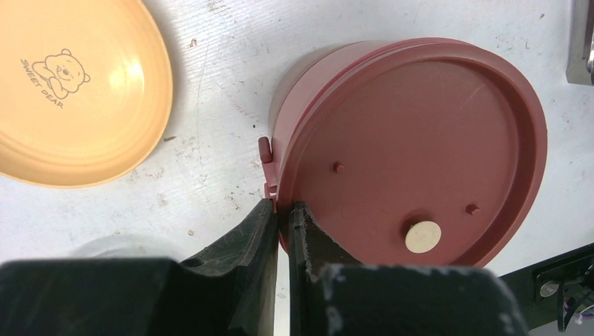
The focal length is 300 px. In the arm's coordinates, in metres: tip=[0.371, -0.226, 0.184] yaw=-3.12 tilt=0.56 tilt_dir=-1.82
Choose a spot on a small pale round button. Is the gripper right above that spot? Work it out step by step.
Small pale round button: pixel (424, 234)
Spot straight below the gripper: (274, 167)
Offset right in the picture ≈ 0.078 m
Offset up in the picture ≈ -0.024 m
Picture right, in the arm's axes = (cos(yaw), sin(yaw)) = (cos(-3.12), sin(-3.12)) = (-1.000, -0.022)
Picture up, in the arm's axes = (-sin(yaw), cos(yaw)) = (0.022, -1.000)
Move = offset right * picture right + offset up * picture up = 0.078 * (-1.000, -0.022) + (-0.024) * (0.022, -1.000) = (-0.079, 0.022) m
New position = tip + move = (0.371, -0.226) + (-0.079, 0.022) = (0.292, -0.204) m
Distance to move = sqrt((-0.079)^2 + 0.022^2) = 0.082 m
Lined up (within 0.02 m)? 0.082 >= 0.02, so no
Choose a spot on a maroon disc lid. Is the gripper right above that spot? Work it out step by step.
Maroon disc lid: pixel (415, 164)
Spot straight below the gripper: (274, 167)
Offset right in the picture ≈ 0.068 m
Offset up in the picture ≈ 0.017 m
Picture right, in the arm's axes = (cos(yaw), sin(yaw)) = (cos(-3.12), sin(-3.12)) = (-1.000, -0.022)
Picture up, in the arm's axes = (-sin(yaw), cos(yaw)) = (0.022, -1.000)
Move = offset right * picture right + offset up * picture up = 0.068 * (-1.000, -0.022) + 0.017 * (0.022, -1.000) = (-0.068, -0.018) m
New position = tip + move = (0.371, -0.226) + (-0.068, -0.018) = (0.303, -0.244) m
Distance to move = sqrt((-0.068)^2 + (-0.018)^2) = 0.070 m
Lined up (within 0.02 m)? 0.070 >= 0.02, so no
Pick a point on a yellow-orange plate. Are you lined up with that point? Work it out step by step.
Yellow-orange plate: pixel (87, 85)
Spot straight below the gripper: (274, 167)
Offset right in the picture ≈ -0.156 m
Offset up in the picture ≈ 0.047 m
Picture right, in the arm's axes = (cos(yaw), sin(yaw)) = (cos(-3.12), sin(-3.12)) = (-1.000, -0.022)
Picture up, in the arm's axes = (-sin(yaw), cos(yaw)) = (0.022, -1.000)
Move = offset right * picture right + offset up * picture up = -0.156 * (-1.000, -0.022) + 0.047 * (0.022, -1.000) = (0.157, -0.044) m
New position = tip + move = (0.371, -0.226) + (0.157, -0.044) = (0.528, -0.270) m
Distance to move = sqrt(0.157^2 + (-0.044)^2) = 0.163 m
Lined up (within 0.02 m)? 0.163 >= 0.02, so no
